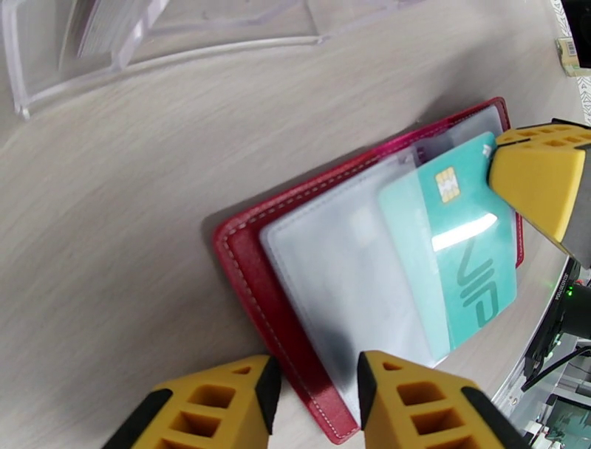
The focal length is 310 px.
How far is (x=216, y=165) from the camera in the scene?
75 millimetres

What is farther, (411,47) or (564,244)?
(411,47)

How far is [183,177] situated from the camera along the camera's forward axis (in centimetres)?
7.1

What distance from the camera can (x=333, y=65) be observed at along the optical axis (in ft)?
0.289

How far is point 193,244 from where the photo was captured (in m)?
0.074

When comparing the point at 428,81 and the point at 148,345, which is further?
the point at 428,81

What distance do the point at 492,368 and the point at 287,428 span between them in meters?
0.178

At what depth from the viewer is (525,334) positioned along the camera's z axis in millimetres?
217

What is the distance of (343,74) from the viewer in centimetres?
9.0

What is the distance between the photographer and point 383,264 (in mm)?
98

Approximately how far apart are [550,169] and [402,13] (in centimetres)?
8.4

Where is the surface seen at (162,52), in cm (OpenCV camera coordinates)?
(-3.6, -4.3, 6.3)

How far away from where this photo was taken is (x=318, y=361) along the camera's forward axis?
0.094 m

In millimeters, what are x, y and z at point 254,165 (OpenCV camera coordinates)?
(-13, -15, 80)

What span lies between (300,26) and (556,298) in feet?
1.237

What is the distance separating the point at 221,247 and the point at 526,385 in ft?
1.134
